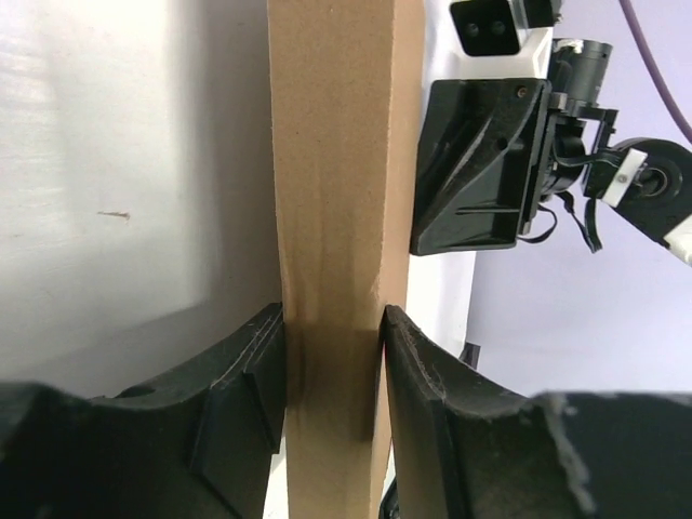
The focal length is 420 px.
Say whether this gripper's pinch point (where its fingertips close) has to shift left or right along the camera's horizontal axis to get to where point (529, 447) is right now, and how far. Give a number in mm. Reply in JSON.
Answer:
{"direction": "right", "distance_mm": 19}

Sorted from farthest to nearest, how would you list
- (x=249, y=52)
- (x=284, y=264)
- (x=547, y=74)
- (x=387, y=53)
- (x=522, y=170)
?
(x=547, y=74)
(x=522, y=170)
(x=249, y=52)
(x=284, y=264)
(x=387, y=53)

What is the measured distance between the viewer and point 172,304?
13.1 cm

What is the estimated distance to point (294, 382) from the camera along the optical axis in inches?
5.21

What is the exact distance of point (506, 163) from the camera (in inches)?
10.02

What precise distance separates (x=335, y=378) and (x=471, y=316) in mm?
643

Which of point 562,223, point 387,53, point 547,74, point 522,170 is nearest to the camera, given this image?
point 387,53

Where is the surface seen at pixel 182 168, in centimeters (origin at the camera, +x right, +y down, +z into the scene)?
(-5.1, -2.9, 12.6)

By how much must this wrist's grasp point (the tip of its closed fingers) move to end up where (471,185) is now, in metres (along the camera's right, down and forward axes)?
(0.074, -0.061, 0.093)

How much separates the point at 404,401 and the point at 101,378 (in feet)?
0.27

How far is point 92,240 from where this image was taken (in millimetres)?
105

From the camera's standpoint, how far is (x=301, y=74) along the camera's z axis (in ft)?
0.33

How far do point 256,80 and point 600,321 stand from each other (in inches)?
26.23

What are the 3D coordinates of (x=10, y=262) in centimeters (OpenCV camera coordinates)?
(-7.3, 0.0, 8.9)

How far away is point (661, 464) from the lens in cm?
3.0

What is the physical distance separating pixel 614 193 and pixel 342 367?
270 mm

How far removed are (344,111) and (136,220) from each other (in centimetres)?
6.3

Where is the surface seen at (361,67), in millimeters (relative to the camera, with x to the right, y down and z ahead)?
(3, -45, 98)

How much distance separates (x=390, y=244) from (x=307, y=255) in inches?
1.14

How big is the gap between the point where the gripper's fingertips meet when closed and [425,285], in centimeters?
27.3

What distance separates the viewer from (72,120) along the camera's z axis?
96 mm

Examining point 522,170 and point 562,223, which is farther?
point 562,223

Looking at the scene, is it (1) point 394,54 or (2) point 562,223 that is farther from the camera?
(2) point 562,223

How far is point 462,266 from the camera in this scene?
586 mm

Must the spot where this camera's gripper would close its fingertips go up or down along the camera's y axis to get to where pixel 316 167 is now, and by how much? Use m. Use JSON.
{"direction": "up", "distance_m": 0.041}

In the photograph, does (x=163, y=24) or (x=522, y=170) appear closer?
(x=163, y=24)

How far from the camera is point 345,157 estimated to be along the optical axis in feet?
0.35
